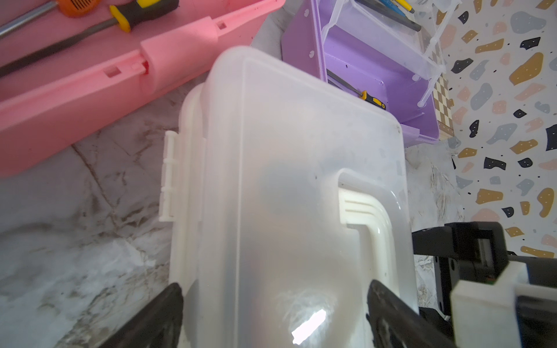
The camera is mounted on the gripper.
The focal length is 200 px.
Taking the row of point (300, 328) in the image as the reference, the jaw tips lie above it.
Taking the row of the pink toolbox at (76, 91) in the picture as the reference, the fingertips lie below it.
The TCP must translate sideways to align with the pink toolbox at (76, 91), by 9.8 centimetres left.
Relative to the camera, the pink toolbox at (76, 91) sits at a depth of 9.6 centimetres.
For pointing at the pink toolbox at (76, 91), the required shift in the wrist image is up.
